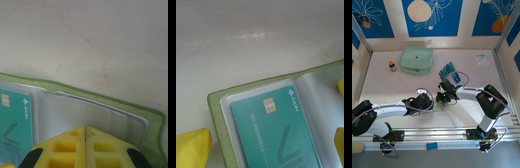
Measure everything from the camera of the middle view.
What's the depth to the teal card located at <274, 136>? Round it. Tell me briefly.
The teal card located at <274, 136> is at a depth of 10 cm.
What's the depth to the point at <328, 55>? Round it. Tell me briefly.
The point at <328, 55> is at a depth of 14 cm.
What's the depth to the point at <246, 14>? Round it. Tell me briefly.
The point at <246, 14> is at a depth of 14 cm.
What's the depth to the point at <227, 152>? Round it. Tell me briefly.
The point at <227, 152> is at a depth of 10 cm.
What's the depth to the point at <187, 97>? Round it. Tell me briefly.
The point at <187, 97> is at a depth of 12 cm.
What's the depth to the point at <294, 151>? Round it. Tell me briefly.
The point at <294, 151> is at a depth of 11 cm.
